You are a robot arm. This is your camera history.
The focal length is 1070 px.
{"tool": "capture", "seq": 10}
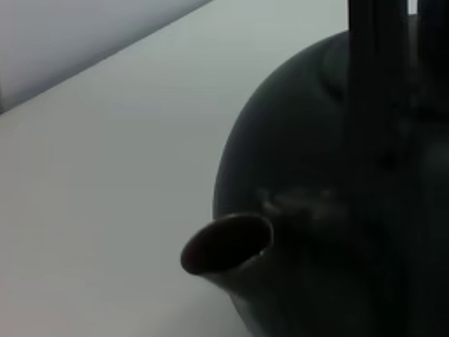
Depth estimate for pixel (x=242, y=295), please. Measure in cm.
20.6 cm.
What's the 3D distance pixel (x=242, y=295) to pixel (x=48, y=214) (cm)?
21.9 cm.
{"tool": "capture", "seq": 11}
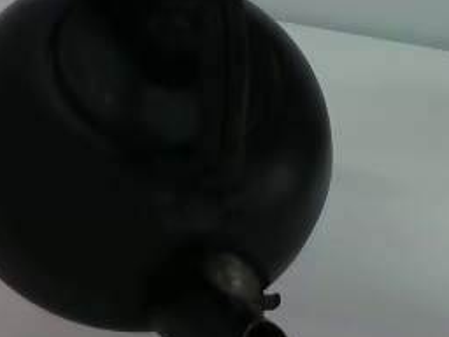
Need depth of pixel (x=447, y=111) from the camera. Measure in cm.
72.0 cm.
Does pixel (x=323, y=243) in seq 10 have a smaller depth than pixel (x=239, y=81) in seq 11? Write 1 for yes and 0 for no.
1
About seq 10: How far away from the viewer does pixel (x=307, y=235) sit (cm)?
21.5 cm.
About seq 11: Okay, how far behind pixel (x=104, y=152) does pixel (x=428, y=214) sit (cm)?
23.7 cm.
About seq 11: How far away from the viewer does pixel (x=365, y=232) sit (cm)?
54.8 cm.
